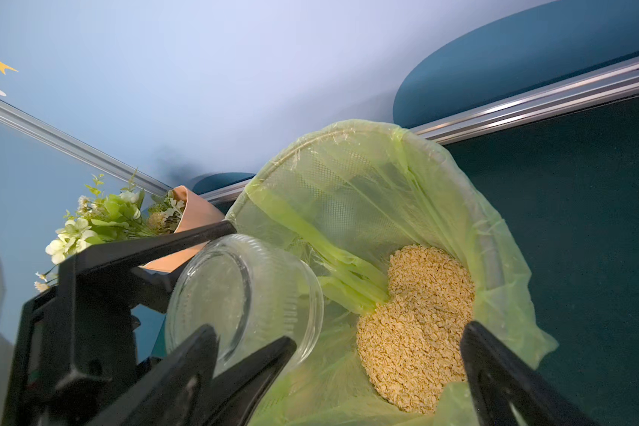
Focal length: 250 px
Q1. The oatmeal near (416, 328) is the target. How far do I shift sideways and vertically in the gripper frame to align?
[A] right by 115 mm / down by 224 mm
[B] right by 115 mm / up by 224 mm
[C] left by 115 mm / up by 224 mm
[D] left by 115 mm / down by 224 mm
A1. A

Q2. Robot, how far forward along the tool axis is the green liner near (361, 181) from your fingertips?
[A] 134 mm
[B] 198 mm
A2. B

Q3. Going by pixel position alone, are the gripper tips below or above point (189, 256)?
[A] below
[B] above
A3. A

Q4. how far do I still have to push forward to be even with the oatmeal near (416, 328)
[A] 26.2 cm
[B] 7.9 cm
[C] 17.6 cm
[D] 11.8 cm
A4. C

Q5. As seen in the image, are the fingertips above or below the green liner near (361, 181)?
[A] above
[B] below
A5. B

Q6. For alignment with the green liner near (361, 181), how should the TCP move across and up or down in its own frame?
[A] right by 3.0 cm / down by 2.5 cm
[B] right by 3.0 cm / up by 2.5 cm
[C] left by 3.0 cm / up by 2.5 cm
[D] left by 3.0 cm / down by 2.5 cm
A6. A

